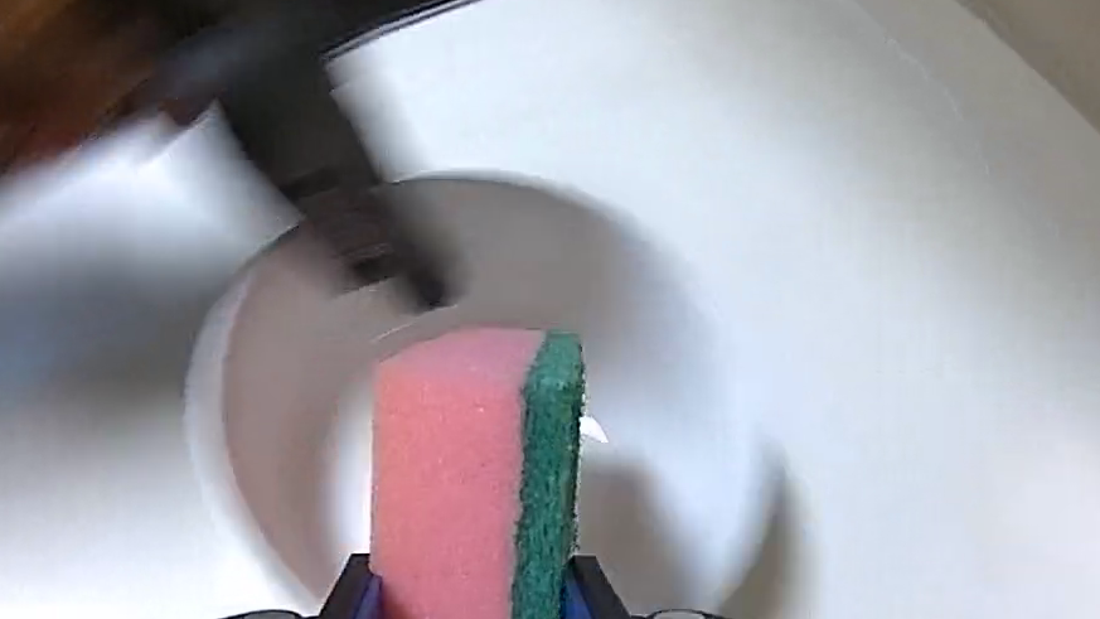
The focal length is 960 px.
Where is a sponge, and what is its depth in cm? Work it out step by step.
Position in the image: (476, 532)
Opposite edges: (369, 544), (572, 554)
Span in pixels = √((572 − 369)² + (554 − 544)²) = 203 px
Actual span ≈ 2.8 cm
Distance = focal length × actual span / span in pixels = 960 × 2.8 / 203 = 13.2 cm
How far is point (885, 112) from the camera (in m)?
0.455
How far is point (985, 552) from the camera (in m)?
0.333
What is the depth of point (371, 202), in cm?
20.4
